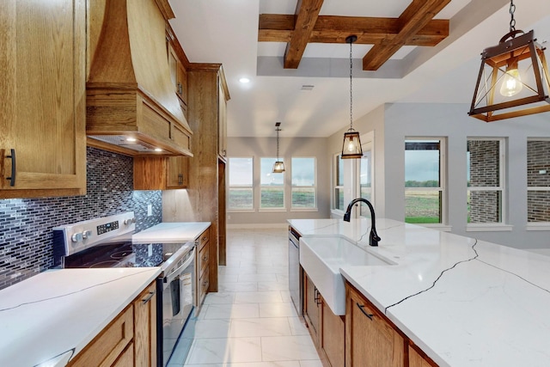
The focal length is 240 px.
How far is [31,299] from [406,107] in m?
4.91

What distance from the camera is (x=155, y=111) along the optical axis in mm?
1437

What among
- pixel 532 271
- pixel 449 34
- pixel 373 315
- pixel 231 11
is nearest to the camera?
pixel 373 315

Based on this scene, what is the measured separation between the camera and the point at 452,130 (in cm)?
427

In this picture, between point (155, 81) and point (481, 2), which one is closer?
point (155, 81)

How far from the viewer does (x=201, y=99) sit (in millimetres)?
2936

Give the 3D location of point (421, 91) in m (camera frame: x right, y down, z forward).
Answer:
(2.36, -1.48, 3.92)

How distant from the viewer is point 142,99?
4.16 ft

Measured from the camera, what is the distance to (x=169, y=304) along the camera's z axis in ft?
5.13

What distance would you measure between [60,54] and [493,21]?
115 inches

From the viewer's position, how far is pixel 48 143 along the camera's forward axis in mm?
916

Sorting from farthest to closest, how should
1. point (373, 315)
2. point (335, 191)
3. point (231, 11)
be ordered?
point (335, 191) > point (231, 11) > point (373, 315)

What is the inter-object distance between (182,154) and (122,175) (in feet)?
1.93

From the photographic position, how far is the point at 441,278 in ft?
3.69

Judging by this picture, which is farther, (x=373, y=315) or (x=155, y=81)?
(x=155, y=81)

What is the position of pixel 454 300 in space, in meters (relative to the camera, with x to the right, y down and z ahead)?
(0.68, 0.44, 0.92)

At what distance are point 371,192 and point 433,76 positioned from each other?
6.98 feet

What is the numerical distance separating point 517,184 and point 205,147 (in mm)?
5264

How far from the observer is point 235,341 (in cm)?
213

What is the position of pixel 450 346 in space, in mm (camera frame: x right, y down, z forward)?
(483, 449, 670)

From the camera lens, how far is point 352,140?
292 cm

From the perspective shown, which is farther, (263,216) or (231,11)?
(263,216)

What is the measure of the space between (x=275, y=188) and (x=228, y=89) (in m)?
4.30
